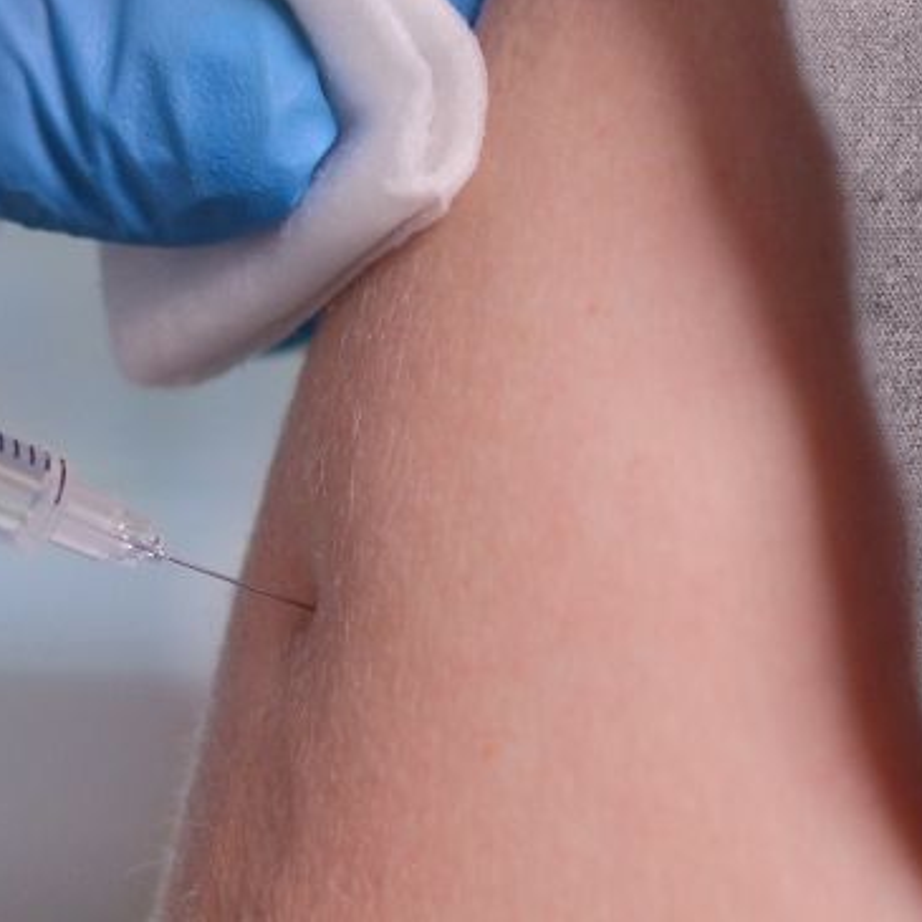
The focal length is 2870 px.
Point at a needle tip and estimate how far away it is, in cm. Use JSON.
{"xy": [238, 584], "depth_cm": 18.3}
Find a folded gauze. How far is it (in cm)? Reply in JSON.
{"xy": [372, 152], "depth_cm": 17.4}
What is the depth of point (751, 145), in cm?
17.2
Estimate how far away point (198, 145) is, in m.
0.181
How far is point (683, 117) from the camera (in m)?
0.173
